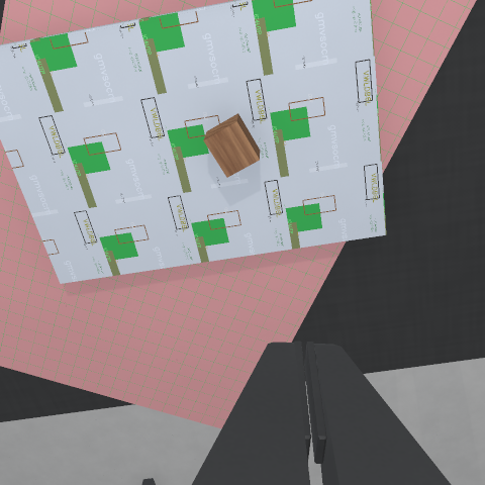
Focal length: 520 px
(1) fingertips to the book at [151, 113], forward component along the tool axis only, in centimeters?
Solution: 19.8 cm
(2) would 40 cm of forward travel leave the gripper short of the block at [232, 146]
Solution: no
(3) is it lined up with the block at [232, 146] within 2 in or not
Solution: yes
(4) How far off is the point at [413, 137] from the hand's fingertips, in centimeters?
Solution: 22.7 cm
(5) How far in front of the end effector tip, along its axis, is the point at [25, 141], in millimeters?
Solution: 198 mm
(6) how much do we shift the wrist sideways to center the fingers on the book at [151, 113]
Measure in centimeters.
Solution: 6.6 cm to the left
